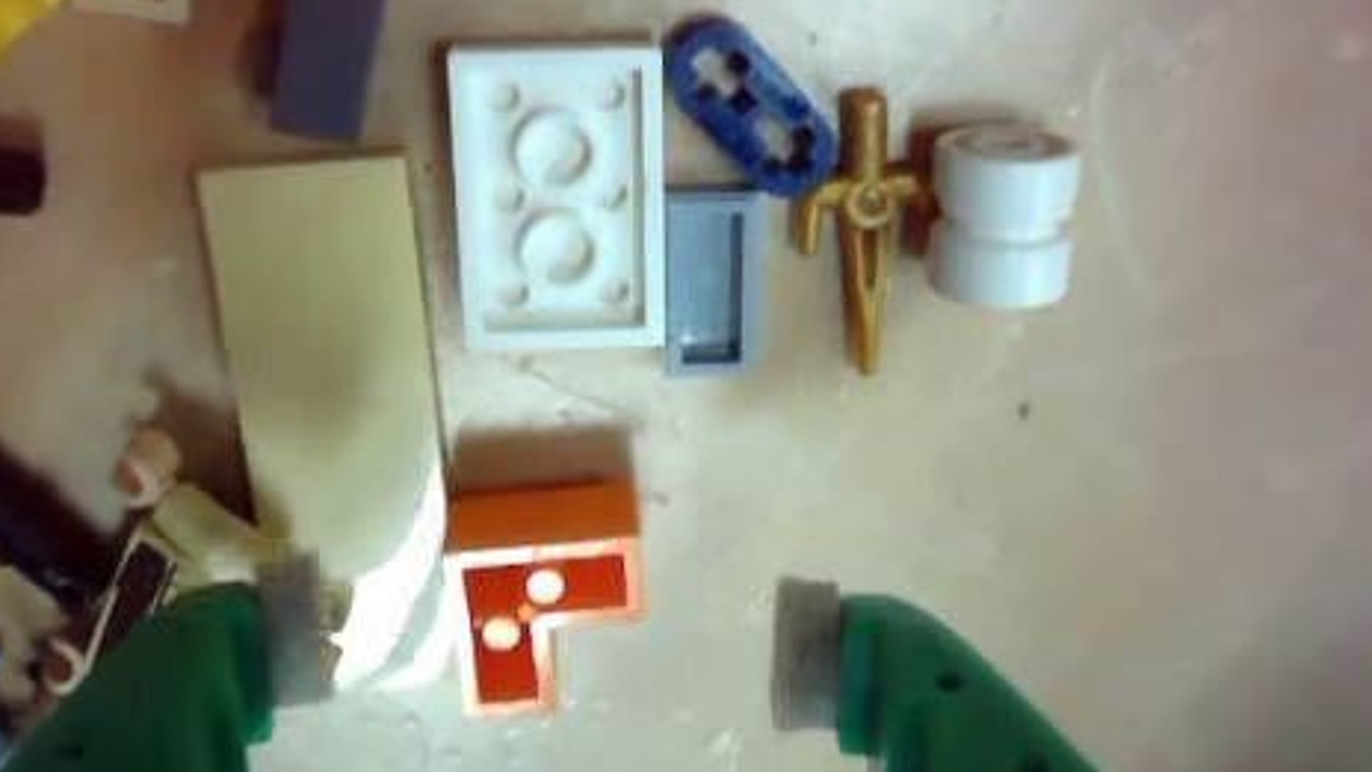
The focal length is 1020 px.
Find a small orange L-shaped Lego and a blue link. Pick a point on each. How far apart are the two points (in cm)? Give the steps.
Small orange L-shaped Lego: pixel (533, 584), depth ~ 16.5 cm
Blue link: pixel (755, 107), depth ~ 15.2 cm
Offset in the image plane ~ 8.1 cm
Depth offset = 16.5 - 15.2 = 1.3 cm
Distance = sqrt(offset in the image plane**2 + depth offset**2) = sqrt(8.1**2 + 1.3**2) = 8.2 cm
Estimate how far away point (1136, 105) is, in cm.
15.9
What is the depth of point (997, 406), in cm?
17.5
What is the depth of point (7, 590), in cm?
16.1
